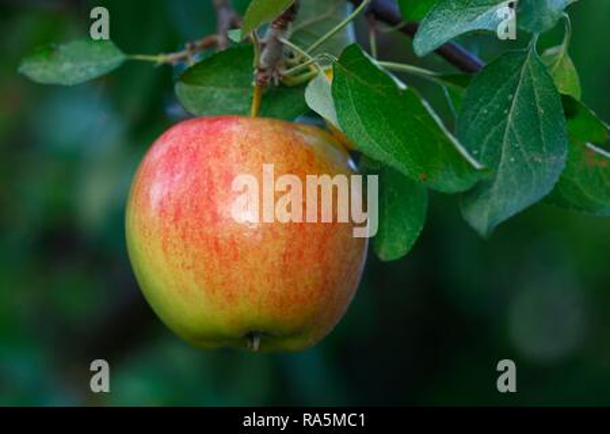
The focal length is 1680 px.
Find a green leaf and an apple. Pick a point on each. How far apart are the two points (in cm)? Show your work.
Green leaf: at (511, 137), depth ≈ 50.8 cm
Apple: at (232, 252), depth ≈ 53.2 cm
Offset in the image plane ≈ 9.2 cm
Depth offset = 53.2 − 50.8 = 2.4 cm
Straight-line distance = √(offset in the image plane² + depth offset²) = √(9.2² + 2.4²) = 9.5 cm
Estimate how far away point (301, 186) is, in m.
0.534
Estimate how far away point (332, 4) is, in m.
0.618
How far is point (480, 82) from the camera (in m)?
0.513
